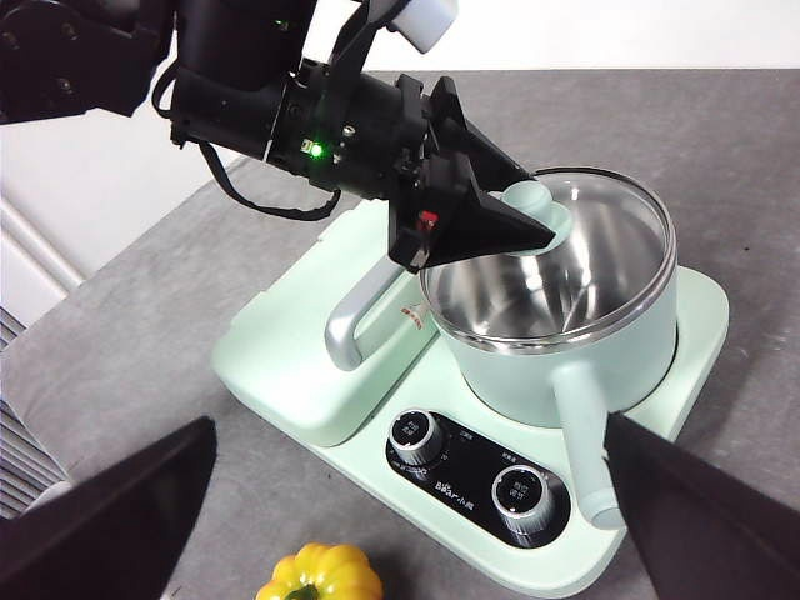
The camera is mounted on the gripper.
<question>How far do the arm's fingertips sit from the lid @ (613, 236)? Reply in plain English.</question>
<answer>The distance separating the lid @ (613, 236) from the fingertips is 0.279 m.</answer>
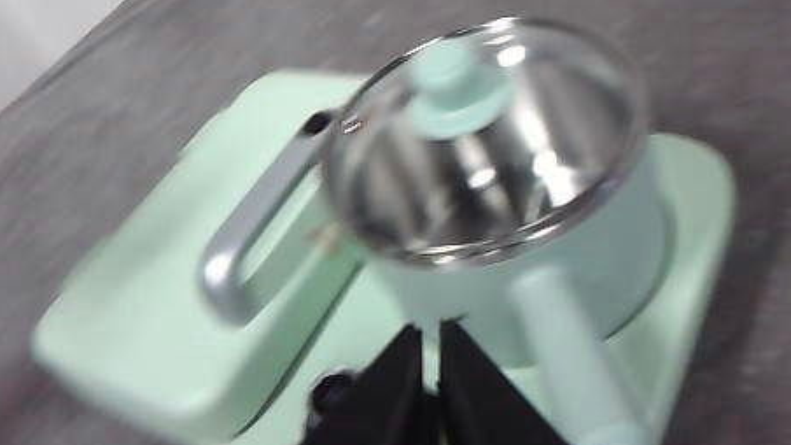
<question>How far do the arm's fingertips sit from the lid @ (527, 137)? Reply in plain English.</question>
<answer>The distance separating the lid @ (527, 137) from the fingertips is 0.269 m.</answer>
